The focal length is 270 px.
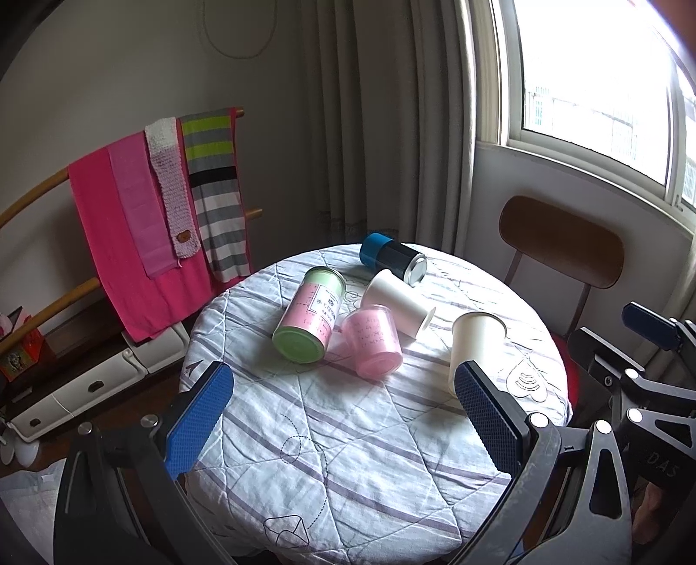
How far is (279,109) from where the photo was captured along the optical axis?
3.914 feet

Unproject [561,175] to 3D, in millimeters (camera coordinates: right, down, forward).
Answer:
(690, -351, 580)

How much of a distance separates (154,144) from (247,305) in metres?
0.815

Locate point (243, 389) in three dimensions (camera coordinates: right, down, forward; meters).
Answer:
(-0.122, 0.127, 0.297)

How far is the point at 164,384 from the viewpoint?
42.42 inches

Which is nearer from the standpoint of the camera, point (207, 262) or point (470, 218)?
point (470, 218)

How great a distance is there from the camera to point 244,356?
0.343 metres

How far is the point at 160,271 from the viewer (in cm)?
88.9

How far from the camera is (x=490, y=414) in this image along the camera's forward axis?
0.077 metres

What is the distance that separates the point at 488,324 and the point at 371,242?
10.39 inches

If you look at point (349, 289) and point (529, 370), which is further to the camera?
point (349, 289)

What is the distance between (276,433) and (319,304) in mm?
166

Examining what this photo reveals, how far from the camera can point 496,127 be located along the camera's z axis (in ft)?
2.276

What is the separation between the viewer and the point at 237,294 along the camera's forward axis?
1.510 ft

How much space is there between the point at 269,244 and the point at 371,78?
3.324ft

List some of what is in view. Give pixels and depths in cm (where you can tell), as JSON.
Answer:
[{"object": "towel rack", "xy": [80, 288]}, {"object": "pink cup", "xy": [376, 346], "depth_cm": 28.5}, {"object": "striped tablecloth", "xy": [348, 456], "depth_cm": 22.7}, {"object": "blue cap", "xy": [374, 249], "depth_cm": 46.9}]

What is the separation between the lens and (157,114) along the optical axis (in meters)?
0.840

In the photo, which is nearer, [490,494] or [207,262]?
[490,494]
